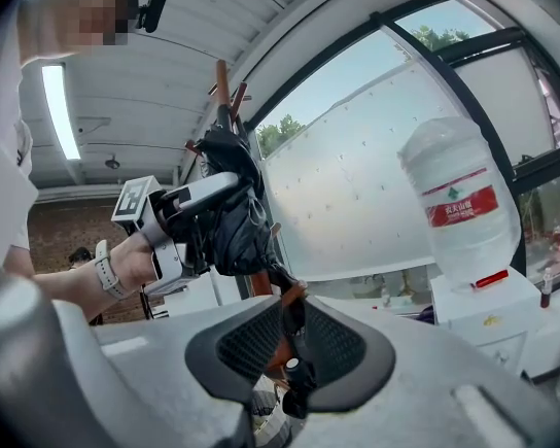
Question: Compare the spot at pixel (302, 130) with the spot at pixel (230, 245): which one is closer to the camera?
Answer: The spot at pixel (230, 245).

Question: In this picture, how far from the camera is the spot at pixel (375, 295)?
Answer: ~1.009 m.

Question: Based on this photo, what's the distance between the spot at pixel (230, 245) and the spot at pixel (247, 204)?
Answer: ~0.053 m.

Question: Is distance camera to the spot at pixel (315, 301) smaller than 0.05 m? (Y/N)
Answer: N.

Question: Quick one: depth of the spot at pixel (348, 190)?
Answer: ~0.984 m.

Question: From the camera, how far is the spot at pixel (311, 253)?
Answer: ~1.267 m.

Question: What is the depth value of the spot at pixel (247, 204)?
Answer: ~0.184 m.

